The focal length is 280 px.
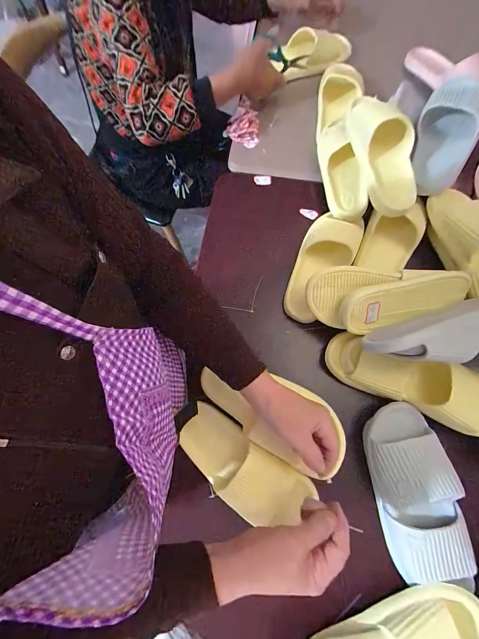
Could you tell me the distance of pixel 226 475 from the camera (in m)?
0.432

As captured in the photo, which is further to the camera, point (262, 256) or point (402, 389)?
point (262, 256)

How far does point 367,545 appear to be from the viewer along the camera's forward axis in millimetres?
449

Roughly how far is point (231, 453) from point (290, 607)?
9.62 inches

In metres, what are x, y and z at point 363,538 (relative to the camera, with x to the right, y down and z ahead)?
(0.205, 0.361, 0.455)

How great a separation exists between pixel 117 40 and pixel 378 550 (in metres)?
1.021

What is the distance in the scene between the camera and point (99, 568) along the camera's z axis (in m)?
0.188

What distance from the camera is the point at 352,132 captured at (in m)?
0.528

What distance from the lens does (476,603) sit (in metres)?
0.370

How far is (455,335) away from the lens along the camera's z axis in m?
0.356

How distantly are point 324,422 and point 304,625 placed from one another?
0.339 meters

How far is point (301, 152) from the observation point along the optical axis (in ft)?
2.130

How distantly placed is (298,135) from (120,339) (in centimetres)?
67.9

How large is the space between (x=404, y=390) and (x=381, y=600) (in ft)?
0.997

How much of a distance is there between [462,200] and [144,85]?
2.140 ft

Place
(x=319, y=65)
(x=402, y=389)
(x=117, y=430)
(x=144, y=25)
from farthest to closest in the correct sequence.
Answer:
(x=319, y=65) > (x=144, y=25) > (x=402, y=389) > (x=117, y=430)

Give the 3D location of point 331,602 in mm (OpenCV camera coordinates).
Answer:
(139, 429, 417)

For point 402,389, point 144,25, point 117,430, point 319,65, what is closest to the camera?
point 117,430

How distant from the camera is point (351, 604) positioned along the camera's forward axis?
41.1cm

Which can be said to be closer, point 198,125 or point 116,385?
point 116,385

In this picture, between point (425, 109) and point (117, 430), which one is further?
point (425, 109)

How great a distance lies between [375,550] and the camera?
1.448 feet

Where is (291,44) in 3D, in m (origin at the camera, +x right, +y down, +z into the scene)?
(0.129, -0.690, 0.690)
